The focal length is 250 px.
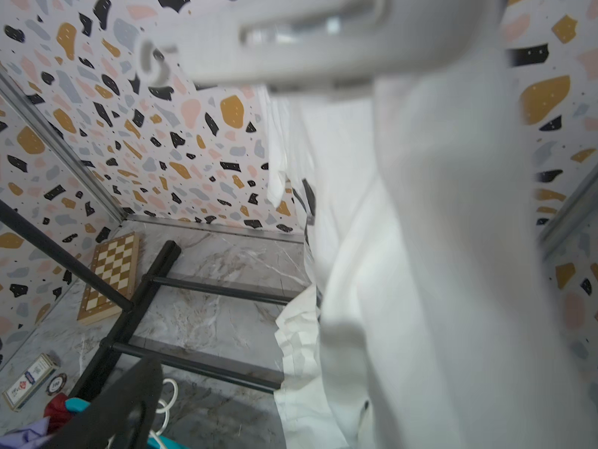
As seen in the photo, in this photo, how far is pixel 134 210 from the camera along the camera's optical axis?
0.86 m

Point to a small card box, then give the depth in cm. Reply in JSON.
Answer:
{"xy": [30, 381], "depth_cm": 51.8}

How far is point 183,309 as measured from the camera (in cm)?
60.3

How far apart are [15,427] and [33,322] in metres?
0.30

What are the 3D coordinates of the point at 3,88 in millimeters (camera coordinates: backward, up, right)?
(-562, 304, -713)

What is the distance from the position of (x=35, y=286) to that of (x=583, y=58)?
121.2 cm

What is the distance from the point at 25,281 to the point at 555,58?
1179mm

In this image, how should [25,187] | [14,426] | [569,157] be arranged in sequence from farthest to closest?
[25,187] → [14,426] → [569,157]

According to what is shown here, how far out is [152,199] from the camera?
2.584 feet

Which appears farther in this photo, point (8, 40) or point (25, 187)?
point (25, 187)

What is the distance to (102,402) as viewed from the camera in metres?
0.07

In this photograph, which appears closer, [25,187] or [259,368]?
[259,368]

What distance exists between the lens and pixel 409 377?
0.09m

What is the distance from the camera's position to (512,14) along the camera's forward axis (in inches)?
12.44

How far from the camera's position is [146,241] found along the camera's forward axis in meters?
0.77

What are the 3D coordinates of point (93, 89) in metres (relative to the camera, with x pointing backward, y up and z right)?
(-0.542, 0.284, -0.468)

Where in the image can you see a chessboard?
(113, 276)

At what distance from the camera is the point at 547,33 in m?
0.32

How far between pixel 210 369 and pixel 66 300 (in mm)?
509
